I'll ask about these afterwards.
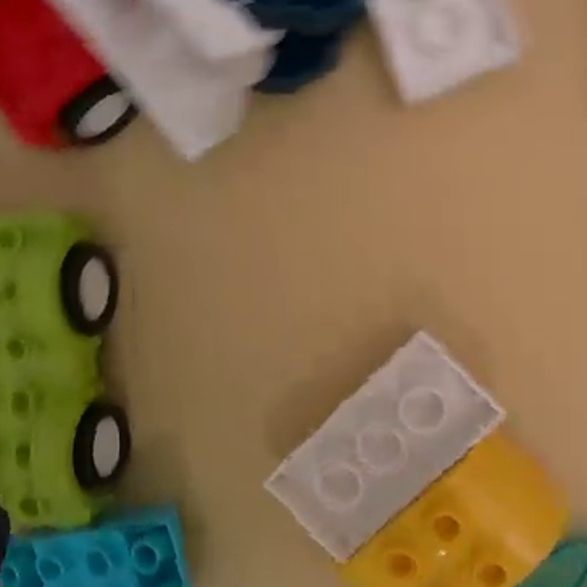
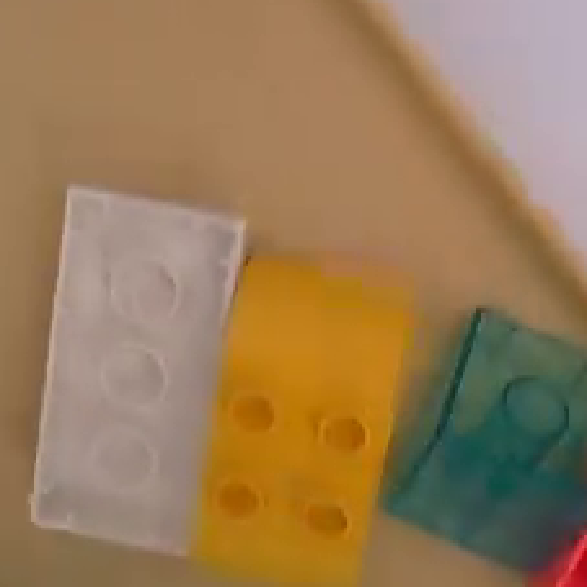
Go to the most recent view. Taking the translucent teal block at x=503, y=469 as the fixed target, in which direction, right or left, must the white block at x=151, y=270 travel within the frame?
Right
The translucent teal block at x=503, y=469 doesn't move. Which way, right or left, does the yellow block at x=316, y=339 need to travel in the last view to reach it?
Right
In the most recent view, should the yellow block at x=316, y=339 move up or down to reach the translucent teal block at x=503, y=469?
Down
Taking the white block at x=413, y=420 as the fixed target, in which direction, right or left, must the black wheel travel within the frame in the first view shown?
Right
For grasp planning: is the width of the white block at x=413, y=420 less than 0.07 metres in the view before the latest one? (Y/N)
Y
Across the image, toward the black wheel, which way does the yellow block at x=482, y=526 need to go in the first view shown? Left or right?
Left
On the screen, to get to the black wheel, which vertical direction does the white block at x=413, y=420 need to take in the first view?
Up
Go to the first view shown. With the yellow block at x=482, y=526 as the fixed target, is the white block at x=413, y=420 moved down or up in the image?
Down
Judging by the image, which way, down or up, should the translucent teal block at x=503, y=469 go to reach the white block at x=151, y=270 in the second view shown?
Up
